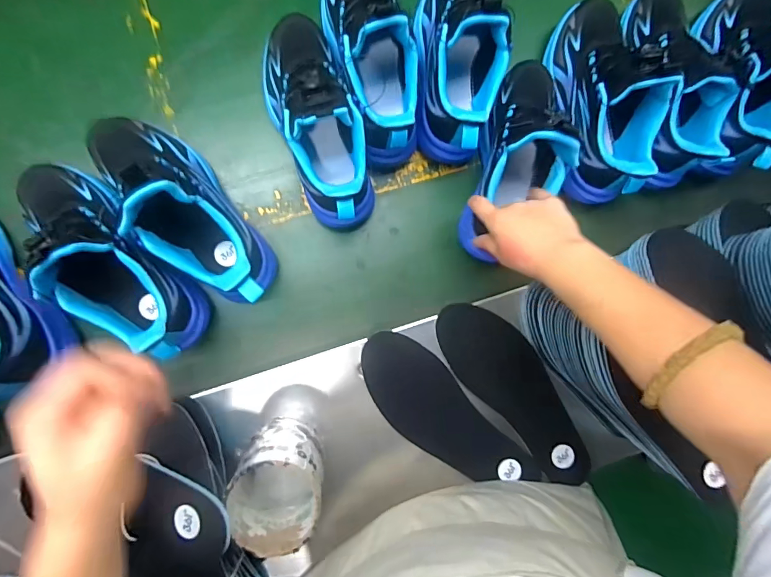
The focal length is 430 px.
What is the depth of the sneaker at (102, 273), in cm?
40.3
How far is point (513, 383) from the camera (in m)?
0.494
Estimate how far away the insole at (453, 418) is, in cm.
48.8
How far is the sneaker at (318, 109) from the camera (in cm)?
44.2
